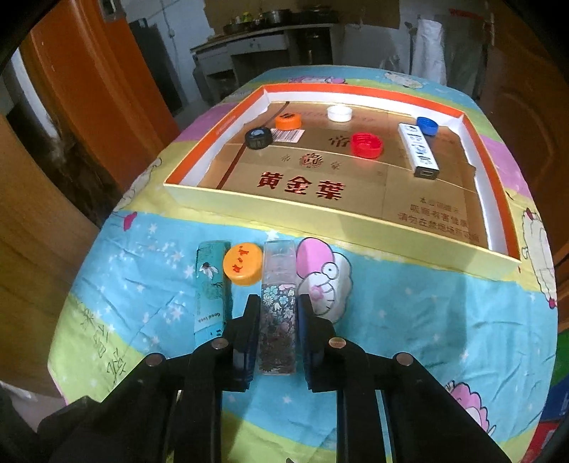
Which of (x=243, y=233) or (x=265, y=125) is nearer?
(x=243, y=233)

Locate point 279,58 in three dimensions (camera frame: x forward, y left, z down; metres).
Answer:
(1.285, 0.008, -1.464)

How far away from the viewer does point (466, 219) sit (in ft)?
0.45

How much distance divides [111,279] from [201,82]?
2.34m

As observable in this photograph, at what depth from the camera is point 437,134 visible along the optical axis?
0.638ft

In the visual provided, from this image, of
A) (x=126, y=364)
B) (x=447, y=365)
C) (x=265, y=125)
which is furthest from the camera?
(x=265, y=125)

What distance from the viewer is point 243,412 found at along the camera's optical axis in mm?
103

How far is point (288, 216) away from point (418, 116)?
0.732 ft

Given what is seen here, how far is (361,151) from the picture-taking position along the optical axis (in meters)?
0.18

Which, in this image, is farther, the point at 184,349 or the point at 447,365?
the point at 184,349

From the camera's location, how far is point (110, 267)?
0.596 feet

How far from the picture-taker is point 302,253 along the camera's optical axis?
0.492ft

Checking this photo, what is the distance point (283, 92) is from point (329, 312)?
1.008ft

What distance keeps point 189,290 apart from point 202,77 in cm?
230.9

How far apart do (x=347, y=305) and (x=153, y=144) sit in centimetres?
33.5

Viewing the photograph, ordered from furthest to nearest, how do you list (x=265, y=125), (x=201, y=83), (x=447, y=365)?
(x=201, y=83), (x=265, y=125), (x=447, y=365)

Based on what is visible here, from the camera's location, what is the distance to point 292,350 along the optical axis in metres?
0.10

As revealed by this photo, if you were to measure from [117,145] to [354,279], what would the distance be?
32.9cm

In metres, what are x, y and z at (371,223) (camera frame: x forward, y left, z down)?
(0.120, -0.053, -0.012)

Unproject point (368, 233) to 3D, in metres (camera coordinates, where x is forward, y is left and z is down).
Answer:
(0.128, -0.054, -0.007)

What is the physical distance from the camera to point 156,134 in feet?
0.88

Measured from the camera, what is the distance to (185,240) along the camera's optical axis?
0.18 meters
